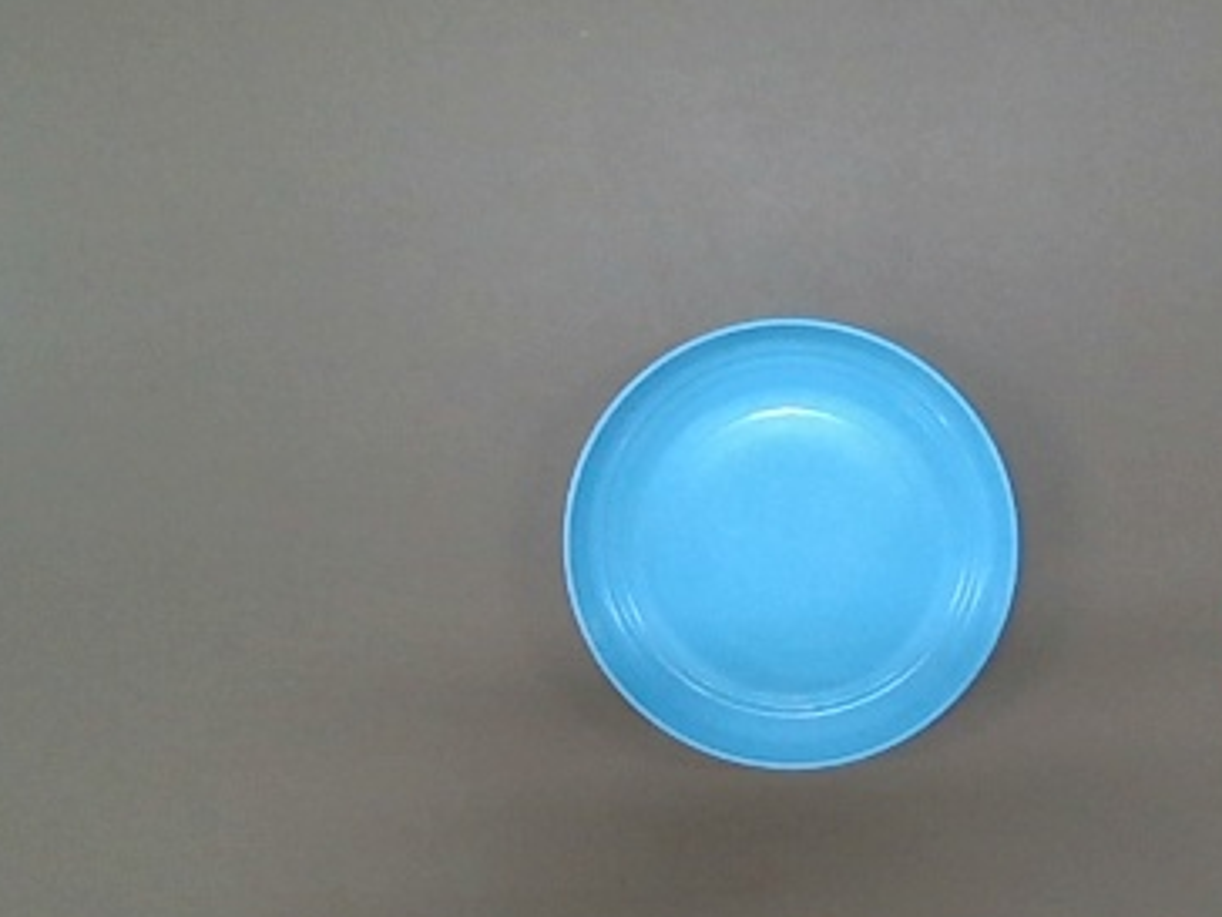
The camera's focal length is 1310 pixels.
The real width of the blue plate is roughly 197 millimeters.
The range from the camera to the blue plate is 586 millimeters.
